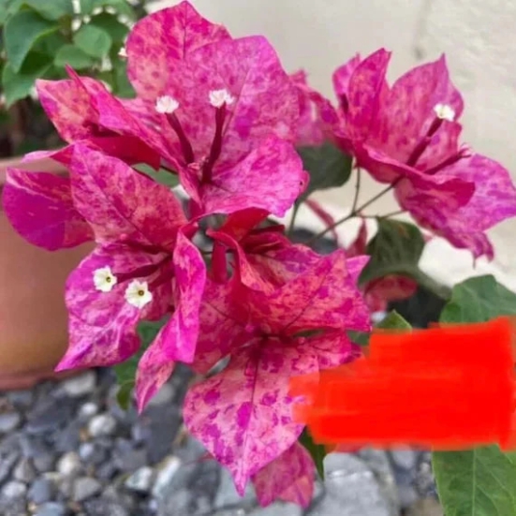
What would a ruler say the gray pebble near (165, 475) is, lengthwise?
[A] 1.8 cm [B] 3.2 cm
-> [A]
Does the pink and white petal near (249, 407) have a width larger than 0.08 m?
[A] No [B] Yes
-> [A]
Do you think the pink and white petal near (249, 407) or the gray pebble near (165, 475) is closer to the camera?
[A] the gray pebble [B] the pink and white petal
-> [B]
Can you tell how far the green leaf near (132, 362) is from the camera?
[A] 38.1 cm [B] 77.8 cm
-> [A]
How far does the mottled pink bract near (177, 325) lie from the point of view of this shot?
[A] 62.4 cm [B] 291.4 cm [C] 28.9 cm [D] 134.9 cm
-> [C]
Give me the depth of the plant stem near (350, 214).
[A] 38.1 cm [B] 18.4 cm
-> [A]
